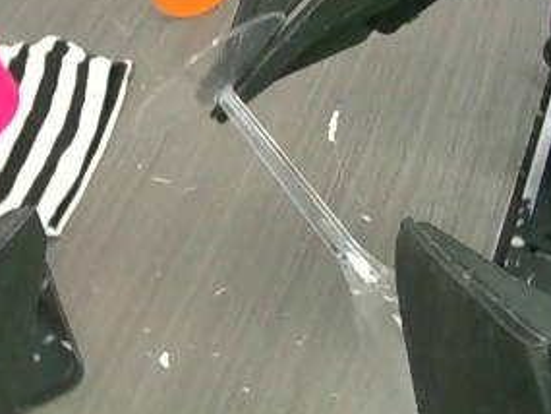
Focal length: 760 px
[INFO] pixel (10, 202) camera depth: 61.0 cm
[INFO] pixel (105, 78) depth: 66.4 cm
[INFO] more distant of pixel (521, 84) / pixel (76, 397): pixel (521, 84)
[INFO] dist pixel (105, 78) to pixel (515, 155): 35.2 cm
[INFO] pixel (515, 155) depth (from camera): 60.5 cm
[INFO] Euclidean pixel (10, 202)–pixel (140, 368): 18.0 cm
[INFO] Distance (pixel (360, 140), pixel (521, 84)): 14.4 cm
